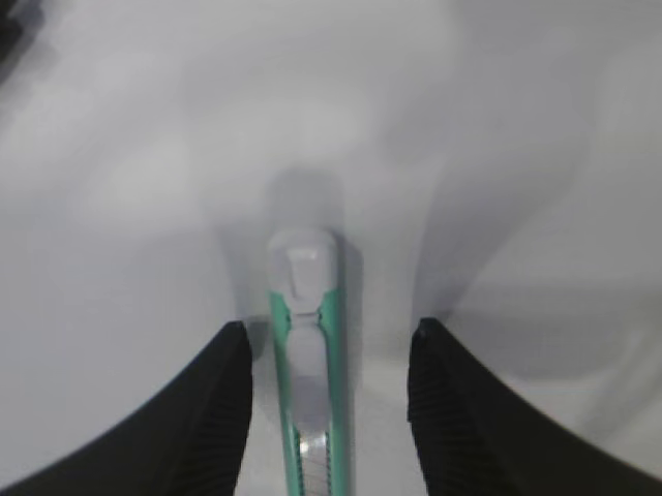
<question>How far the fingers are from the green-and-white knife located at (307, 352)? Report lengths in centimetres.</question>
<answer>1.0 centimetres</answer>
